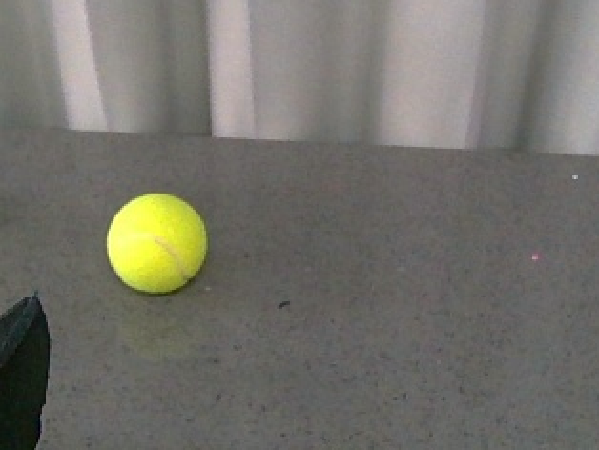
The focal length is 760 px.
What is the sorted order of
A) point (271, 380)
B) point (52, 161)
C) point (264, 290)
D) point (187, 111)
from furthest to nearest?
point (187, 111)
point (52, 161)
point (264, 290)
point (271, 380)

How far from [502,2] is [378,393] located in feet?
1.20

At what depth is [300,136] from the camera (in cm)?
72.9

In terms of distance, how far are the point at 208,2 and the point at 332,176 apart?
0.616 feet

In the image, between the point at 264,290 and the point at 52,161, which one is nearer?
the point at 264,290

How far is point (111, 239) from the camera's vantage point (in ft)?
1.70

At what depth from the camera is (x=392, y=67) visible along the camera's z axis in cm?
68.6

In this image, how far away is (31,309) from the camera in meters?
0.10

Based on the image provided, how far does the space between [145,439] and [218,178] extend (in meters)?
0.28

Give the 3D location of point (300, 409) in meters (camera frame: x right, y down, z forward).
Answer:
(0.000, 0.107, 0.457)

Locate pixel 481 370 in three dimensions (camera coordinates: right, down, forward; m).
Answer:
(0.114, 0.090, 0.486)

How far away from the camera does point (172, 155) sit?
689 mm

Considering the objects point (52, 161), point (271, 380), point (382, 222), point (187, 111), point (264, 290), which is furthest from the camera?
point (187, 111)

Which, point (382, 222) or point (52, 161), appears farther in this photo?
point (52, 161)

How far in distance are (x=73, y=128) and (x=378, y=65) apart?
0.990 feet

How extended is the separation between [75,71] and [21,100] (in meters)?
0.09

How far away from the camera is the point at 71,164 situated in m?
0.67

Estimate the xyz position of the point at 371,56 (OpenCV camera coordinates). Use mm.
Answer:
(66, -157, 694)

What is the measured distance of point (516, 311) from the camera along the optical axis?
20.90 inches

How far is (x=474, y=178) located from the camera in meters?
0.67

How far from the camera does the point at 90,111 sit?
71.3 centimetres

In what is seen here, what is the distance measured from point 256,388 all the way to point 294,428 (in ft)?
0.12
